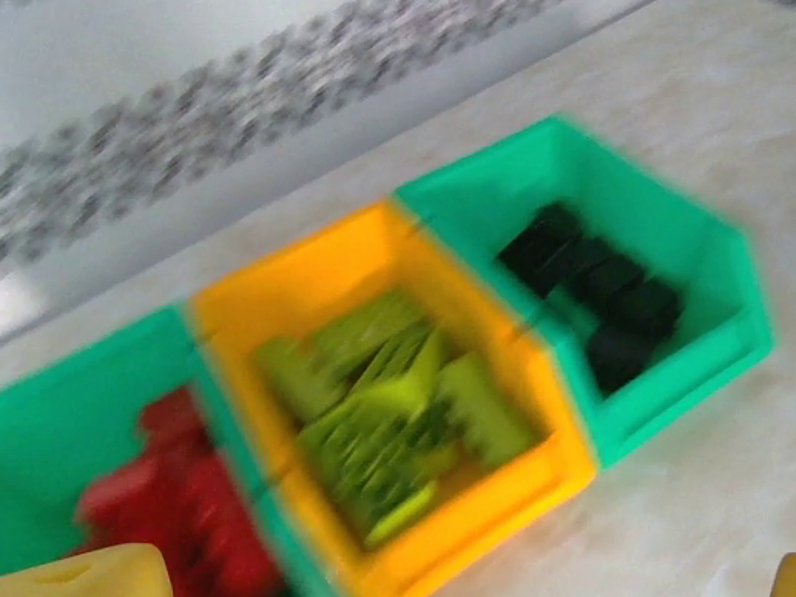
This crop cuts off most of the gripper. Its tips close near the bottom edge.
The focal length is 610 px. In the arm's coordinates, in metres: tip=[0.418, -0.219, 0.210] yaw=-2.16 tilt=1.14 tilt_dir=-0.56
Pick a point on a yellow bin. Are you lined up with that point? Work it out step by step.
Yellow bin: pixel (497, 502)
Going straight down, the gripper lands: below the image
Offset right in the image ≈ 0.002 m
Offset up in the image ≈ 0.085 m
Image right, in the arm's axes = (cos(yaw), sin(yaw)) = (cos(-2.16), sin(-2.16)) = (-0.556, -0.831)
Image up, in the arm's axes = (-sin(yaw), cos(yaw)) = (0.831, -0.556)
Move = offset right × image right + offset up × image up = 0.002 × (-0.556, -0.831) + 0.085 × (0.831, -0.556) = (0.070, -0.049) m
Goal = tip + move = (0.418, -0.219) + (0.070, -0.049) = (0.488, -0.268) m
Distance to move = √(0.070² + (-0.049)²) = 0.085 m
Lined up (within 0.02 m)? 0.085 ≥ 0.02, so no
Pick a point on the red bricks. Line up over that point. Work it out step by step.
Red bricks: pixel (196, 509)
Going straight down, the gripper lands: below the image
Offset right in the image ≈ -0.128 m
Offset up in the image ≈ 0.082 m
Image right, in the arm's axes = (cos(yaw), sin(yaw)) = (cos(-2.16), sin(-2.16)) = (-0.556, -0.831)
Image up, in the arm's axes = (-sin(yaw), cos(yaw)) = (0.831, -0.556)
Move = offset right × image right + offset up × image up = -0.128 × (-0.556, -0.831) + 0.082 × (0.831, -0.556) = (0.139, 0.061) m
Goal = tip + move = (0.418, -0.219) + (0.139, 0.061) = (0.557, -0.158) m
Distance to move = √(0.139² + 0.061²) = 0.152 m
Lined up before the move (within 0.02 m)? 0.152 ≥ 0.02, so no
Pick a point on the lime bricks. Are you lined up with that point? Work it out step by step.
Lime bricks: pixel (389, 409)
Going straight down, the gripper lands: below the image
Offset right in the image ≈ -0.047 m
Offset up in the image ≈ 0.133 m
Image right, in the arm's axes = (cos(yaw), sin(yaw)) = (cos(-2.16), sin(-2.16)) = (-0.556, -0.831)
Image up, in the arm's axes = (-sin(yaw), cos(yaw)) = (0.831, -0.556)
Move = offset right × image right + offset up × image up = -0.047 × (-0.556, -0.831) + 0.133 × (0.831, -0.556) = (0.137, -0.035) m
Goal = tip + move = (0.418, -0.219) + (0.137, -0.035) = (0.555, -0.254) m
Distance to move = √(0.137² + (-0.035)²) = 0.141 m
Lined up (within 0.02 m)? 0.141 ≥ 0.02, so no
